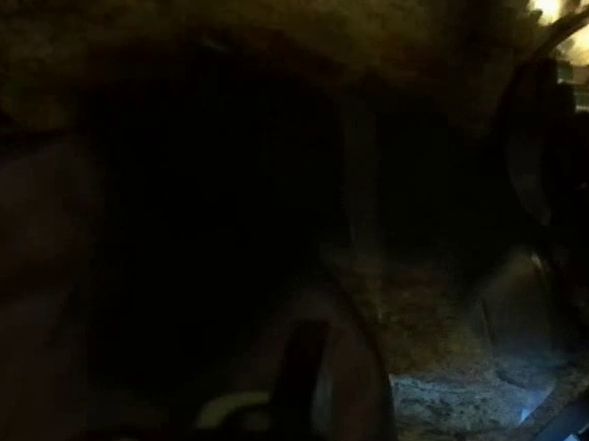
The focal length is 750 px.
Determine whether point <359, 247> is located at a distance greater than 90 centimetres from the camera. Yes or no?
No
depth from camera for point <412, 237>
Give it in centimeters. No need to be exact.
~65 centimetres
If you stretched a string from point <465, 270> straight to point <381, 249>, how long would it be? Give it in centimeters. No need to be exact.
~8 centimetres
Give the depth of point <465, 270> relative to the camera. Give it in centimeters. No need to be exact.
~66 centimetres
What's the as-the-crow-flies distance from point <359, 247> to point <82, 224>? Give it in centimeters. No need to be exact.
~23 centimetres
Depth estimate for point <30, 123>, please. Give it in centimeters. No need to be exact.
~64 centimetres
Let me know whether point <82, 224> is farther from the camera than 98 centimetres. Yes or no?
No
